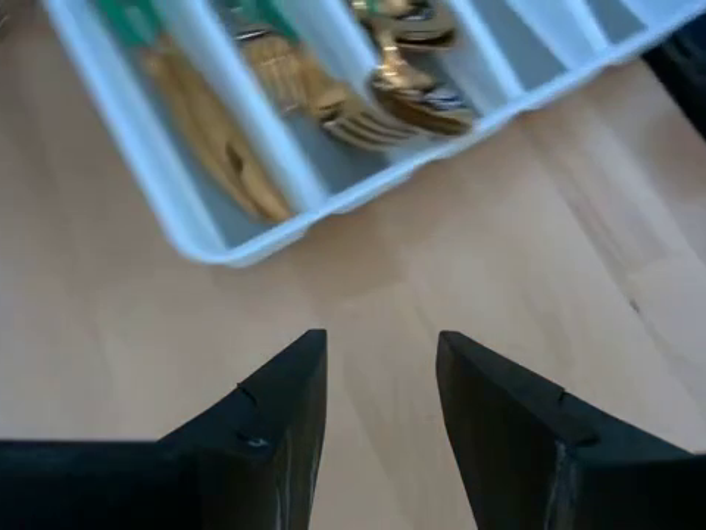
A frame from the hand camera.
Input: Report the depth value at point (315,418). [cm] No need to be exact.
Output: Measured from the camera, point (315,418) is 9 cm away.
Input: If you measured straight from point (352,340) to point (659,352) with a ruler, what would you get? [cm] No need to be exact.
Output: The 3D distance between point (352,340) and point (659,352) comes to 15 cm.
Input: What's the distance from my viewpoint to point (141,293)? [cm] No need to be exact.
Output: The scene depth at point (141,293) is 22 cm.
Input: Point (659,352): more than 34 cm from the lens or not?
Output: No
Input: Give me the depth of point (375,301). [cm] No need to be exact.
Output: The distance from the camera to point (375,301) is 23 cm.
Input: What's the straight distance from point (141,293) over to point (375,301)? [cm] No need to be exact.
Output: The distance separating point (141,293) and point (375,301) is roughly 11 cm.
